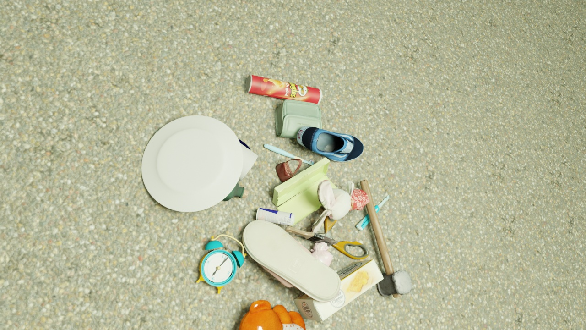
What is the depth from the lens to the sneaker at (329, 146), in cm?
115.4
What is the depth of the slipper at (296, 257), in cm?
101.2
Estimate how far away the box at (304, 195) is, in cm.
113.2
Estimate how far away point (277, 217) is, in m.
1.046
